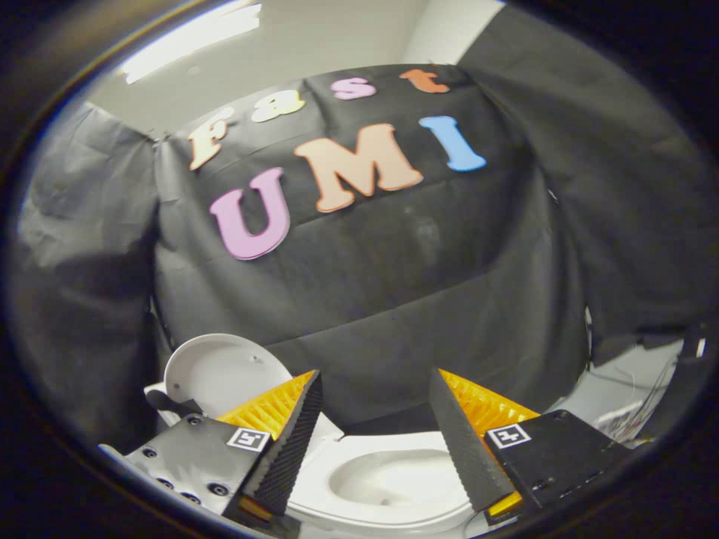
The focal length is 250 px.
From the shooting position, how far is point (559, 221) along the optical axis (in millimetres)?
700

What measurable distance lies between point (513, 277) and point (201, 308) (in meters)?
1.057

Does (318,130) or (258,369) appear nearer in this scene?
(258,369)

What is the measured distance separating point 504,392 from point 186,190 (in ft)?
4.853

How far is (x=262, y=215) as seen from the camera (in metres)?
0.740

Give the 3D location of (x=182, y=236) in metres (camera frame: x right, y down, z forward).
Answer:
(-0.680, -0.153, 0.751)

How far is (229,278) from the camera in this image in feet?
2.396

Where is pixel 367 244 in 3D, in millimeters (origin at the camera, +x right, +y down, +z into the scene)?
(22, -83, 703)

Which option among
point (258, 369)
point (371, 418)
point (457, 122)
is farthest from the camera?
point (457, 122)

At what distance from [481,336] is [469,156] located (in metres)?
0.696

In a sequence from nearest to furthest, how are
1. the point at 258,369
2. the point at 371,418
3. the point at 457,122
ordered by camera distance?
1. the point at 258,369
2. the point at 371,418
3. the point at 457,122

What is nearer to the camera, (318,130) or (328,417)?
(328,417)

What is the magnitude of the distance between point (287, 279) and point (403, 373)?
1.550ft

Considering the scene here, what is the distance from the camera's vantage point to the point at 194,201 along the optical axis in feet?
2.509

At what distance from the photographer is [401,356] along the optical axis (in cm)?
66.6

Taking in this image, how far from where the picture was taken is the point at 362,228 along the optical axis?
2.316 feet

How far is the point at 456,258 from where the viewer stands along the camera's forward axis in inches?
27.34

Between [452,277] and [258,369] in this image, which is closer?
[258,369]

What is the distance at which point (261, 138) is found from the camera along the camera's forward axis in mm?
745

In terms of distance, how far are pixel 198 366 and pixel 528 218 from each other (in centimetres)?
105.7

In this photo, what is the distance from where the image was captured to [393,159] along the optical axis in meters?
0.707

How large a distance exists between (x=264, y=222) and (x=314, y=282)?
0.925ft

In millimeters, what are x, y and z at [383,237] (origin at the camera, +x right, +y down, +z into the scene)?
(69, -106, 702)
